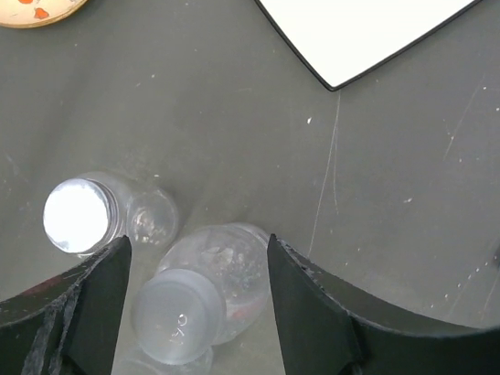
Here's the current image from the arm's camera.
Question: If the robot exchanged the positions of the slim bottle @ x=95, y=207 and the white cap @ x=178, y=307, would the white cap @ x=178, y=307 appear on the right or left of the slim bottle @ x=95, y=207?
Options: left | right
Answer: left

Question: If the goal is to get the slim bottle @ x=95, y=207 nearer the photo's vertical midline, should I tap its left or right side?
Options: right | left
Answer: left

